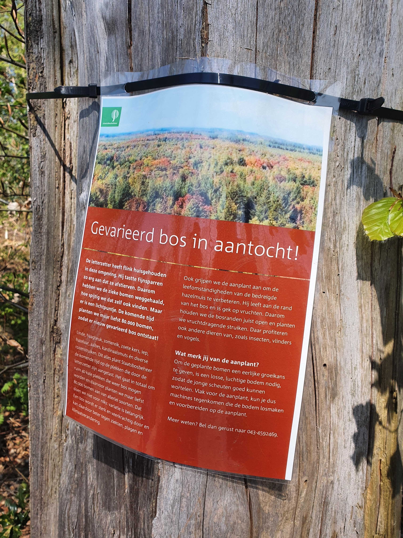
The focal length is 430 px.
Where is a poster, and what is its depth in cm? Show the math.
Position in the image: (199, 276)
Edges: (183, 461), (215, 87)
Size in the image = √((215 − 183)² + (461 − 87)²) = 375 px
Actual size ≈ 29.0 cm
Depth = focal length × actual size ÷ size in the image = 430 × 29.0 ÷ 375 = 33.3 cm
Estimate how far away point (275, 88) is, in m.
0.331
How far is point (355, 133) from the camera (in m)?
0.343
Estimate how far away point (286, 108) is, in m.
0.329
